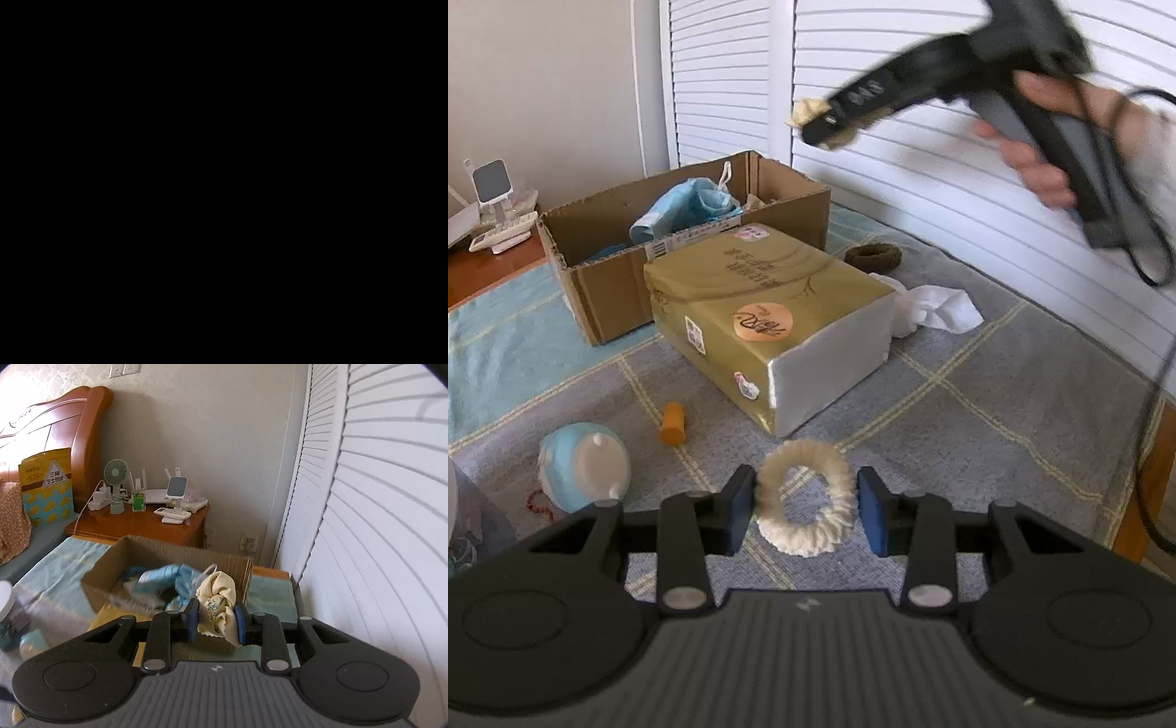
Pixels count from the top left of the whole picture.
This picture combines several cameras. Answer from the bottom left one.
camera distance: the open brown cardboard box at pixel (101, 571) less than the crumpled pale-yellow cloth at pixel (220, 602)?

No

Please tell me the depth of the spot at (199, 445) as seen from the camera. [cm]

78.7

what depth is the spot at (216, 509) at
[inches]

36.6

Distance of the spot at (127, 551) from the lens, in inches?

14.0

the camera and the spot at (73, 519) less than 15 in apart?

No

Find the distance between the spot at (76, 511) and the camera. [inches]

30.6

